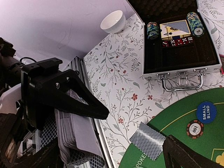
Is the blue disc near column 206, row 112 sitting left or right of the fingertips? Right
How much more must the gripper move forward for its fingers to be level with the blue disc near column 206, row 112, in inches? 3.4 inches
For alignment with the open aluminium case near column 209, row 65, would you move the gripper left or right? Right
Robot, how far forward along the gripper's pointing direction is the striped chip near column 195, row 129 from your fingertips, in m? 0.075 meters
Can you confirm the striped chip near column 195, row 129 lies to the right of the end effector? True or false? True
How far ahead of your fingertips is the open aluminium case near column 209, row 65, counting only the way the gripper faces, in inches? 5.3 inches
